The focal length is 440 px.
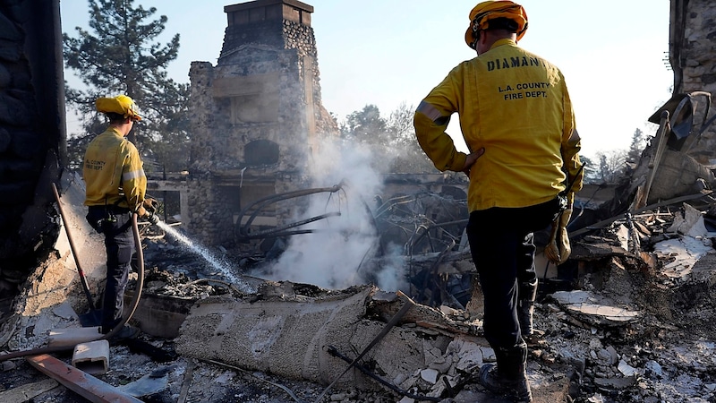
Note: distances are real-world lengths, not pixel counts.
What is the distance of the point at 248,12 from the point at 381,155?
17.1m

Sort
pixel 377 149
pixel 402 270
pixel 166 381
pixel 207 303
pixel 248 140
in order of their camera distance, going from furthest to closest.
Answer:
1. pixel 377 149
2. pixel 248 140
3. pixel 402 270
4. pixel 207 303
5. pixel 166 381

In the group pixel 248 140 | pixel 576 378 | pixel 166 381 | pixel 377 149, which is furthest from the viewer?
pixel 377 149

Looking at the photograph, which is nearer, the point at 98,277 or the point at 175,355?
the point at 175,355

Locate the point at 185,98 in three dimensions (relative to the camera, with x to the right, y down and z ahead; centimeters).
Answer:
(-962, -572, 2453)

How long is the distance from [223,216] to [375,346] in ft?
50.7

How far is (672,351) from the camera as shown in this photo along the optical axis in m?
2.54

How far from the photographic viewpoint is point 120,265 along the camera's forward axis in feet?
11.2

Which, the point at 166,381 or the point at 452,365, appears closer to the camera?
the point at 452,365

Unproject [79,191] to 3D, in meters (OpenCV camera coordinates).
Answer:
(-2.55, -0.09, 4.03)

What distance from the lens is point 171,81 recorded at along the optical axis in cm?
2355

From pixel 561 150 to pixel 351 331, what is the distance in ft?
5.14

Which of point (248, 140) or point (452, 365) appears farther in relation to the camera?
point (248, 140)

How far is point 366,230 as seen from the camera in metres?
10.9

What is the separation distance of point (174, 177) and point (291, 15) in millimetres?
8276

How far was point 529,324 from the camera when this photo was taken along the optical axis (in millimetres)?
2381

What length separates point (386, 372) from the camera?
7.94 ft

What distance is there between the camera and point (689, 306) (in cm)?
304

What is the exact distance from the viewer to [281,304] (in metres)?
3.10

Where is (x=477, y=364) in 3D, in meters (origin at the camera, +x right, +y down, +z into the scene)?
(0.61, 0.84, 2.26)

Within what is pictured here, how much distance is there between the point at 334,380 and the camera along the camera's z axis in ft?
8.17

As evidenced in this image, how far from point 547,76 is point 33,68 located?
13.2 ft

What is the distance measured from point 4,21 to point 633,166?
7805 millimetres
